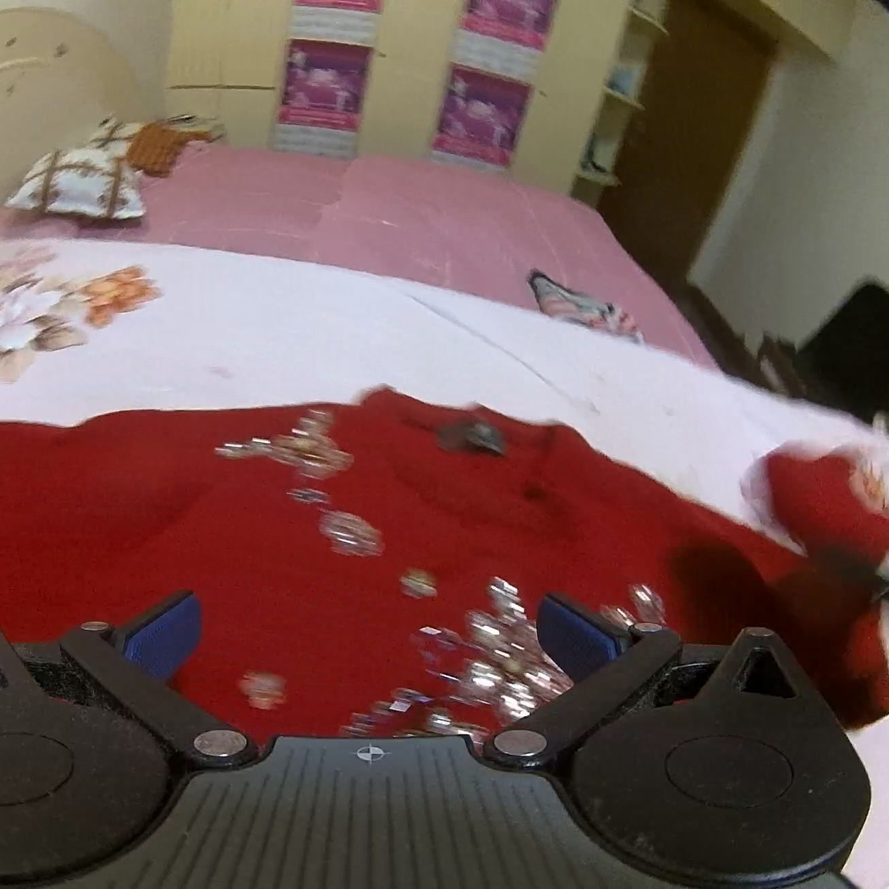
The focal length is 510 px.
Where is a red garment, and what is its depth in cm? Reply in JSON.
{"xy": [111, 520], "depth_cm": 22.6}
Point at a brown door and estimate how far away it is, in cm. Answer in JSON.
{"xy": [693, 124], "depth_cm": 204.6}
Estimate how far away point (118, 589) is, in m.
0.204
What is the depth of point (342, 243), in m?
1.047
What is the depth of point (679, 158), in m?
2.239
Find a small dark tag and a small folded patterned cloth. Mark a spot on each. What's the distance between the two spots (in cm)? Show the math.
Small dark tag: at (470, 438), depth ≈ 30.9 cm
Small folded patterned cloth: at (580, 305), depth ≈ 99.6 cm
Offset in the image plane ≈ 51.6 cm
Depth offset = 99.6 - 30.9 = 68.7 cm
Total distance = √(offset in the image plane² + depth offset²) = √(51.6² + 68.7²) = 85.9 cm
